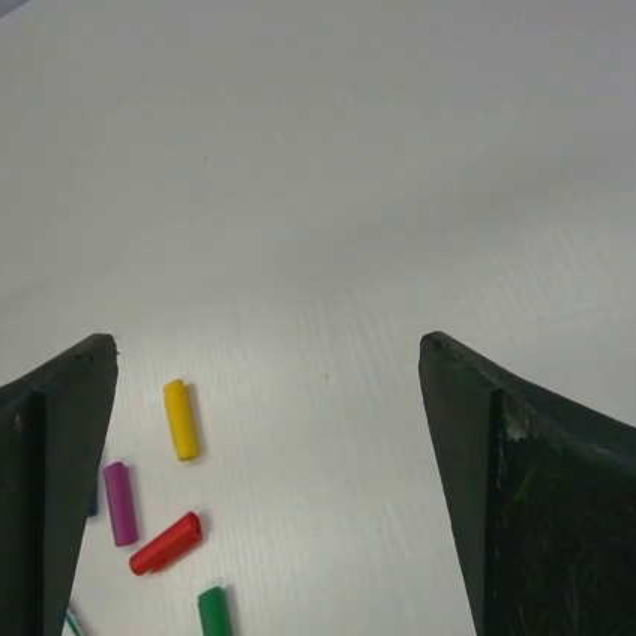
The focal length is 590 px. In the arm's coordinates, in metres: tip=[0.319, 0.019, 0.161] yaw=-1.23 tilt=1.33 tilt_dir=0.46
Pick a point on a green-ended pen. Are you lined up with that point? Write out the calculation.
Green-ended pen: pixel (212, 605)
Spot straight below the gripper: (402, 431)
Offset right in the picture: about -0.094 m
Offset up in the picture: about -0.074 m
Picture right, in the arm's axes = (cos(yaw), sin(yaw)) = (cos(-1.23), sin(-1.23)) = (0.334, -0.942)
Picture up, in the arm's axes = (-sin(yaw), cos(yaw)) = (0.942, 0.334)
Move = offset right * picture right + offset up * picture up = -0.094 * (0.334, -0.942) + (-0.074) * (0.942, 0.334) = (-0.101, 0.064) m
Goal = tip + move = (0.319, 0.019) + (-0.101, 0.064) = (0.218, 0.083) m
Length of the move = sqrt((-0.101)^2 + 0.064^2) = 0.120 m
Lined up (within 0.02 m)? 0.120 >= 0.02, so no
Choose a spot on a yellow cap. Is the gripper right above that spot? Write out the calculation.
Yellow cap: pixel (176, 392)
Spot straight below the gripper: (402, 431)
Offset right in the picture: about -0.117 m
Offset up in the picture: about 0.028 m
Picture right, in the arm's axes = (cos(yaw), sin(yaw)) = (cos(-1.23), sin(-1.23)) = (0.334, -0.942)
Picture up, in the arm's axes = (-sin(yaw), cos(yaw)) = (0.942, 0.334)
Move = offset right * picture right + offset up * picture up = -0.117 * (0.334, -0.942) + 0.028 * (0.942, 0.334) = (-0.013, 0.120) m
Goal = tip + move = (0.319, 0.019) + (-0.013, 0.120) = (0.306, 0.139) m
Length of the move = sqrt((-0.013)^2 + 0.120^2) = 0.121 m
Lined up (within 0.02 m)? 0.121 >= 0.02, so no
